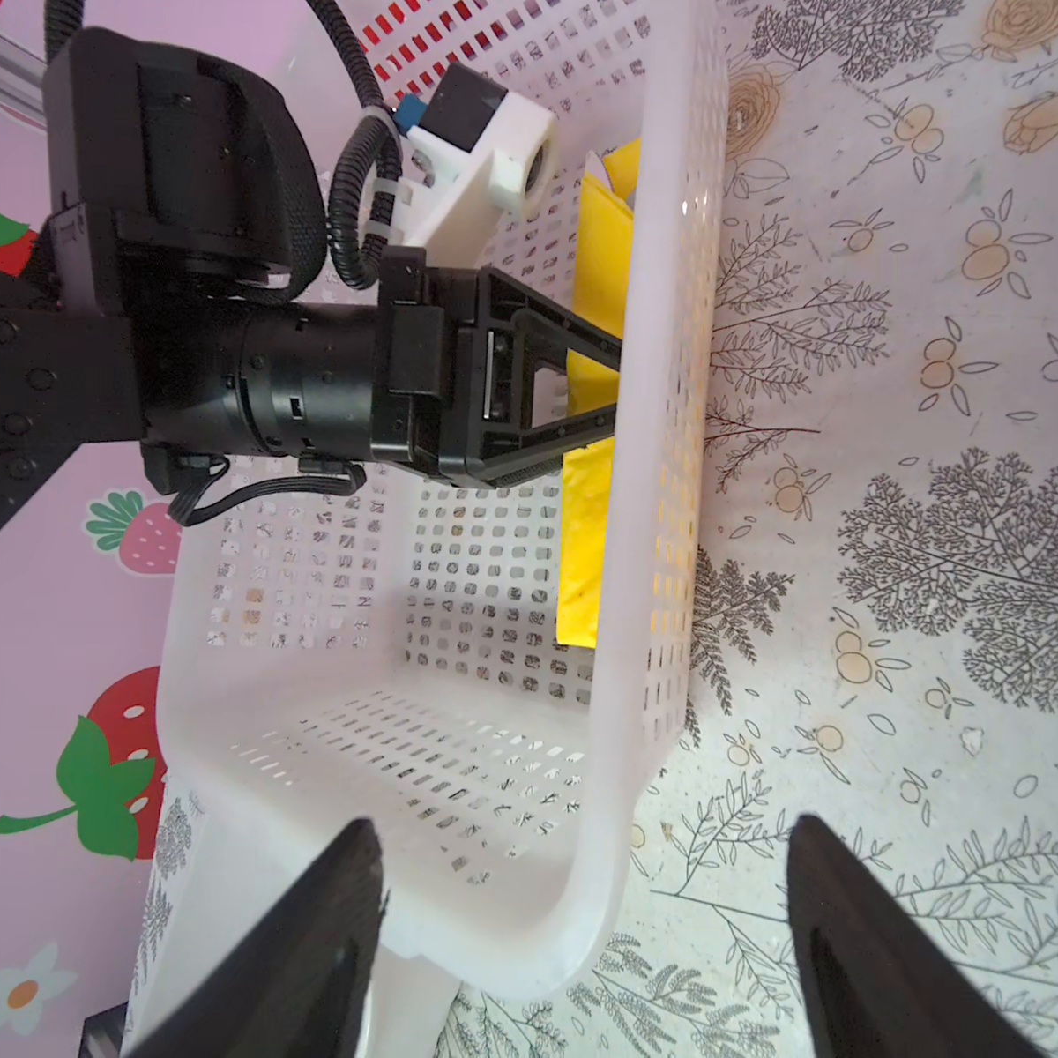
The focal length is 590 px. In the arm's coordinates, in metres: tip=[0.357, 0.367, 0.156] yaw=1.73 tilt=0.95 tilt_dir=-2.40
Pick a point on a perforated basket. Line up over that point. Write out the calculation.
Perforated basket: at (373, 685)
Going straight down, the gripper lands at: (827, 768)
Offset right in the picture: about -0.235 m
Offset up in the picture: about 0.030 m
Picture right, in the arm's axes = (cos(yaw), sin(yaw)) = (cos(1.73), sin(1.73)) = (-0.159, 0.987)
Picture up, in the arm's axes = (-sin(yaw), cos(yaw)) = (-0.987, -0.159)
Move = offset right * picture right + offset up * picture up = -0.235 * (-0.159, 0.987) + 0.030 * (-0.987, -0.159) = (0.008, -0.237) m
New position = tip + move = (0.357, 0.367) + (0.008, -0.237) = (0.365, 0.130) m
Length of the move = sqrt(0.008^2 + (-0.237)^2) = 0.237 m
Lined up before moving (within 0.02 m)? 0.237 >= 0.02, so no
